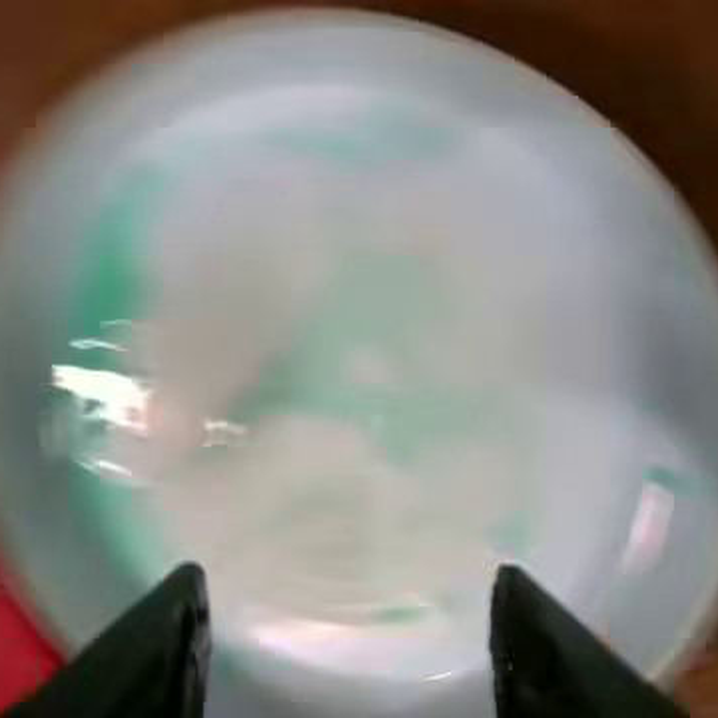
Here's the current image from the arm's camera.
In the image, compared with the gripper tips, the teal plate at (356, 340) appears higher.
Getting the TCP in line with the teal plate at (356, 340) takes 0.1 inches to the right and 0.4 inches up.
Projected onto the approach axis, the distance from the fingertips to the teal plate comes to 2.9 inches.
